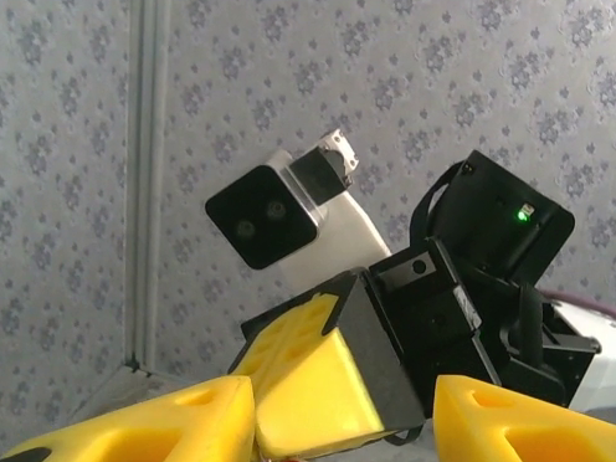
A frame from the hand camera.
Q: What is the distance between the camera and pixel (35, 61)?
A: approx. 55.9 centimeters
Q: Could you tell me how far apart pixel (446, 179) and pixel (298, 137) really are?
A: approx. 46.9 centimeters
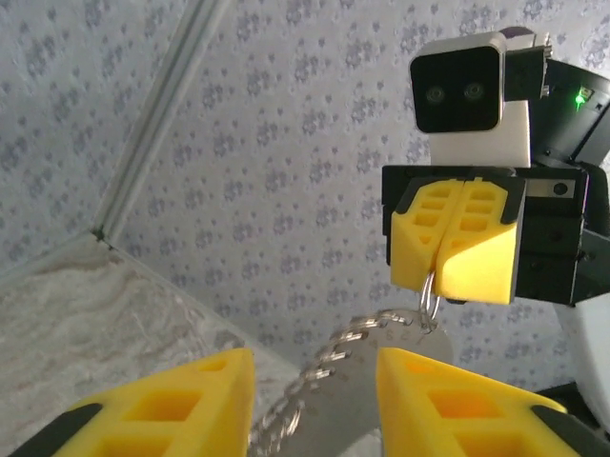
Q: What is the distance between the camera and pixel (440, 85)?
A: approx. 18.3 centimeters
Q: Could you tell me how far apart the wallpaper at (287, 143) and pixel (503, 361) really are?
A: approx. 61.2 centimeters
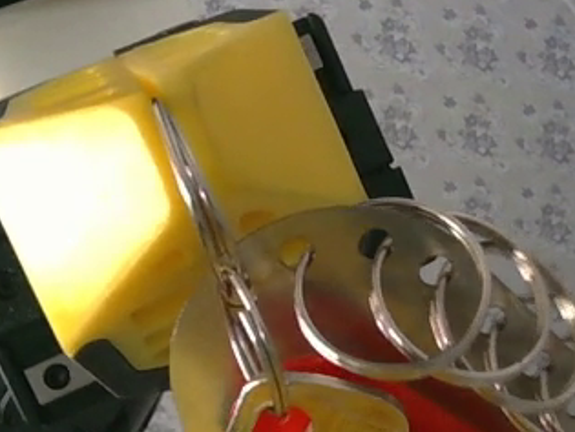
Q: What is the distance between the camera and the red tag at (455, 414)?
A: approx. 8.7 centimeters
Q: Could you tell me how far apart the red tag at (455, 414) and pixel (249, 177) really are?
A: approx. 3.9 centimeters
